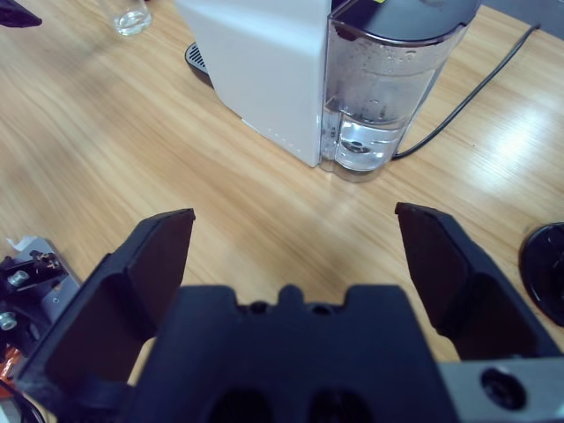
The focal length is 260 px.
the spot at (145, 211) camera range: 309 millimetres
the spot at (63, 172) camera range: 341 millimetres
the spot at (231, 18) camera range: 218 millimetres
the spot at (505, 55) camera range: 365 millimetres
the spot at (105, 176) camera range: 332 millimetres
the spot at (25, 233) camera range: 311 millimetres
